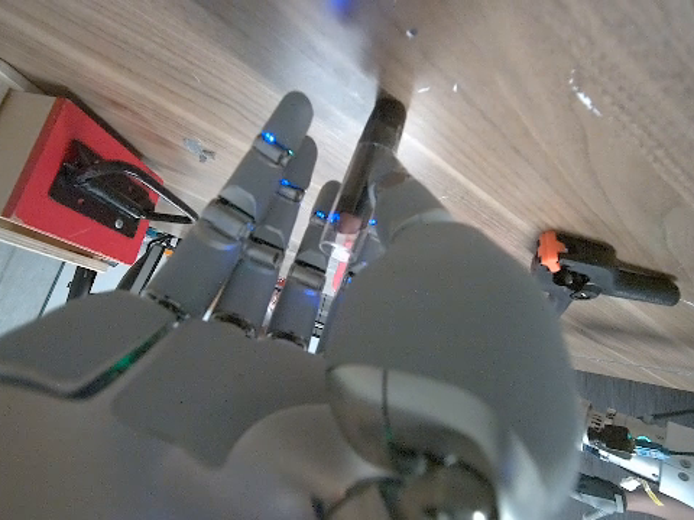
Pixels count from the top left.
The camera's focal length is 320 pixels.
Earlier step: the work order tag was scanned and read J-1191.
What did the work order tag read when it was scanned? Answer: The work order tag read J-1191.
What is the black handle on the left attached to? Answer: The black handle is attached to a red panel.
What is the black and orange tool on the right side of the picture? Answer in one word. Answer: Clamp
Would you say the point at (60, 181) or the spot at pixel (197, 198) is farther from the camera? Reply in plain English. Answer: The spot at pixel (197, 198) is farther.
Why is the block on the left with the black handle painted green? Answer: It's red, not green.
